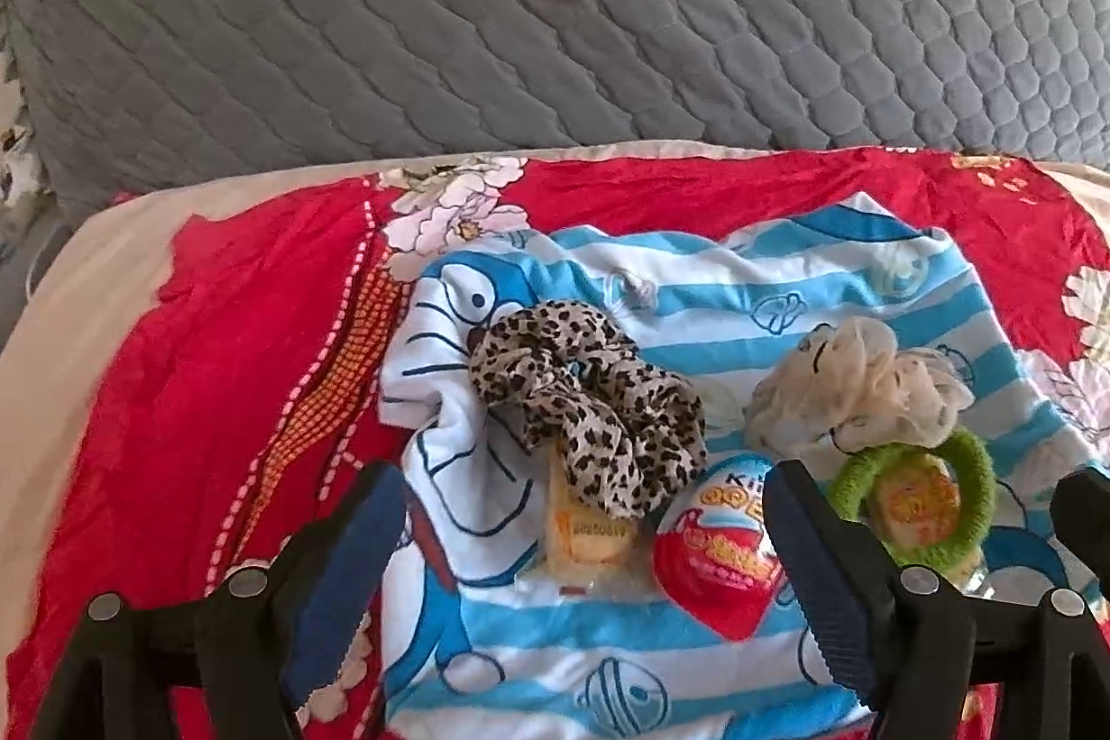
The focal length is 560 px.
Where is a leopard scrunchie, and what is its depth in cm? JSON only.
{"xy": [590, 414], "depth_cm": 20.9}
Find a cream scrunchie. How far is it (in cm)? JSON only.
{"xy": [860, 396], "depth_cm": 20.9}
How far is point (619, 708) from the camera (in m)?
0.174
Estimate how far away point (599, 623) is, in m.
0.211
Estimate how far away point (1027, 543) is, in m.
0.196
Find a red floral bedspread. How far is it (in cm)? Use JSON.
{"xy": [193, 378], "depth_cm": 27.1}
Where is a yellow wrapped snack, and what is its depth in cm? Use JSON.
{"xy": [576, 531], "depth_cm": 21.0}
